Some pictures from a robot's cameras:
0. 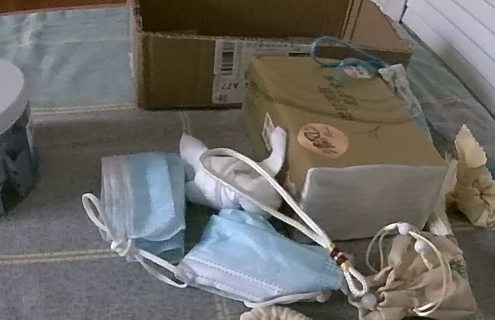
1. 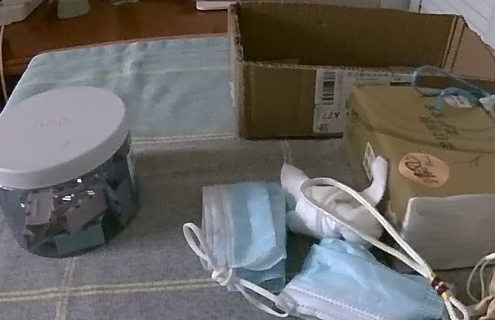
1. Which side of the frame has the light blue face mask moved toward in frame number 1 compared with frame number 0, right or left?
right
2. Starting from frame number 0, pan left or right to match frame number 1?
left
